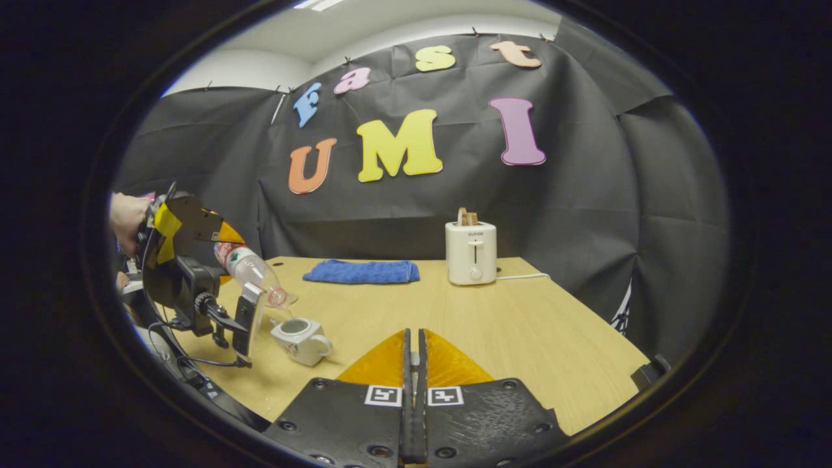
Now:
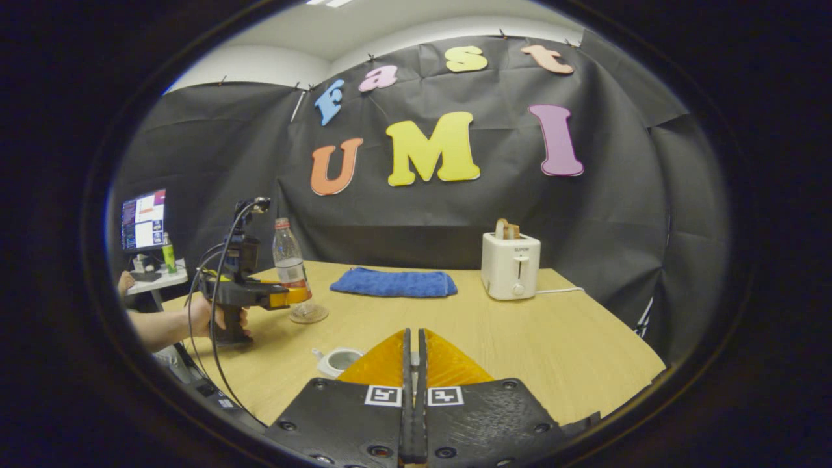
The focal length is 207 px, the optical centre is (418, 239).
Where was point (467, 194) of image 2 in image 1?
[431, 187]
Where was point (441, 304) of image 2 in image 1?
[402, 290]
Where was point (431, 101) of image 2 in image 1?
[399, 100]
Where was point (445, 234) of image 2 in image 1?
[411, 225]
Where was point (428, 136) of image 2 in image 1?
[394, 134]
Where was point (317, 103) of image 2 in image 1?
[295, 105]
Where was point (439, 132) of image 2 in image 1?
[404, 130]
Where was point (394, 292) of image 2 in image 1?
[359, 279]
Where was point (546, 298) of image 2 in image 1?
[507, 283]
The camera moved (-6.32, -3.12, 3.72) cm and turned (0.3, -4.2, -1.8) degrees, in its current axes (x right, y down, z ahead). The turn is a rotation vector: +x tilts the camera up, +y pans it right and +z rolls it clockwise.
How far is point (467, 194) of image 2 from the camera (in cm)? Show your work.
Same point in image 1: (431, 187)
Lens distortion: too large to triangulate
Depth ≈ 66.7 cm
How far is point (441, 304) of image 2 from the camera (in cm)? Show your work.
Same point in image 1: (402, 290)
Lens distortion: too large to triangulate
Depth ≈ 47.0 cm
